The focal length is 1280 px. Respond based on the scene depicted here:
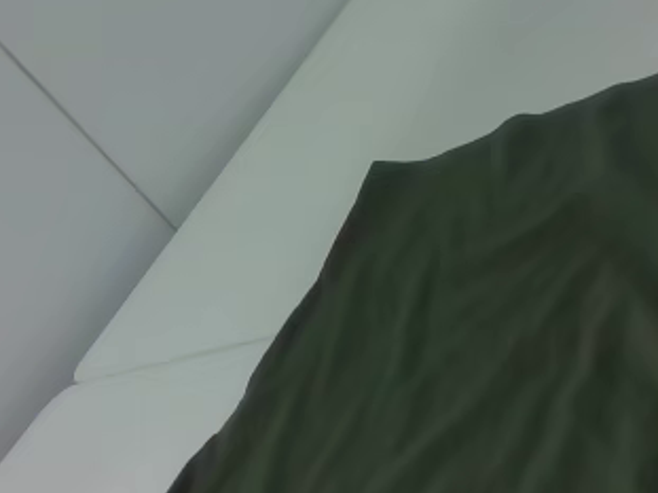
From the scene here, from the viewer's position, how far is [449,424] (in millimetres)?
596

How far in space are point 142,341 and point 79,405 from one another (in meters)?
0.069

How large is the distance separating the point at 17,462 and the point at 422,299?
1.421ft

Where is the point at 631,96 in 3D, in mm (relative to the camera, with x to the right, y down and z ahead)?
(164, -82, 708)

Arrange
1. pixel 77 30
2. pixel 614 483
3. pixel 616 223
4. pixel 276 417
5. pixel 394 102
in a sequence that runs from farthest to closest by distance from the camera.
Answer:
pixel 77 30
pixel 394 102
pixel 276 417
pixel 616 223
pixel 614 483

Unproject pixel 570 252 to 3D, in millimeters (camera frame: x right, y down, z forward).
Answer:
(117, 3, 634)

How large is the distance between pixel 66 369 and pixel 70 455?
0.204 meters

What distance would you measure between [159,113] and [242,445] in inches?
21.81

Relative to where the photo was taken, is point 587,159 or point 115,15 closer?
point 587,159

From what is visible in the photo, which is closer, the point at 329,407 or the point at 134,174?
the point at 329,407

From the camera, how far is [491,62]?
92.4cm

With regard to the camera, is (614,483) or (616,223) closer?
(614,483)

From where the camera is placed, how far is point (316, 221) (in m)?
0.930

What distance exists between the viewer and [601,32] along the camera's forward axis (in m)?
0.826

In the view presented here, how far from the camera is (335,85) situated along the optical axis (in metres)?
1.158

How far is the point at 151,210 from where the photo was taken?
119.8 cm

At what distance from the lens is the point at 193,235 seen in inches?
43.92

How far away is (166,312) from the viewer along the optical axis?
1.013 m

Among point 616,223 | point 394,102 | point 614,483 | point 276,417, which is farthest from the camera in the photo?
point 394,102

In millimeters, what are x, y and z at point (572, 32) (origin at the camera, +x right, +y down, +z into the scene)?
(162, -143, 861)

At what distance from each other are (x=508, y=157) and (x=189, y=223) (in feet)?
1.504

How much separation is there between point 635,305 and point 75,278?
673 mm

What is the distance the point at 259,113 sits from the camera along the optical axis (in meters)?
1.286
